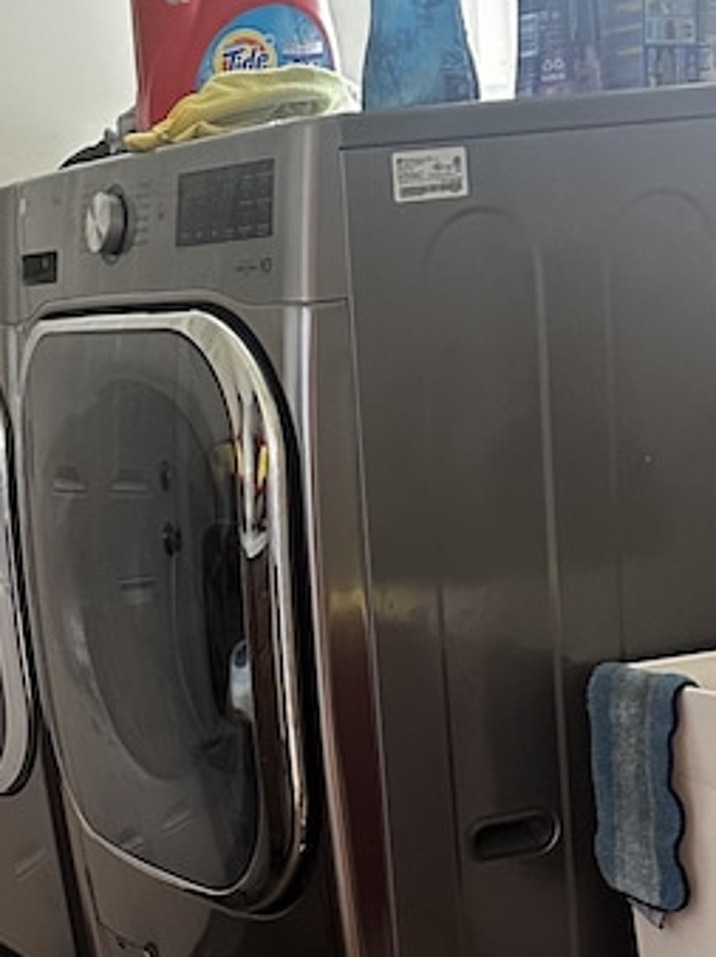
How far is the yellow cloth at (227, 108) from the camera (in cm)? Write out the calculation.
Opposite edges: (127, 135), (354, 92)
Physical size ≈ 22.7 cm
Apparent size = √((354 - 127)² + (135 - 92)²) = 231 px
Focal length ≈ 2250 px
Depth = focal length · physical size / apparent size = 2250 · 22.7 / 231 = 221.1 cm
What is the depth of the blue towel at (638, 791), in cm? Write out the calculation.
Opposite edges: (639, 663), (636, 909)
Physical size ≈ 20.7 cm
Apparent size = √((639 - 636)² + (909 - 663)²) = 246 px
Depth = focal length · physical size / apparent size = 2250 · 20.7 / 246 = 189.3 cm
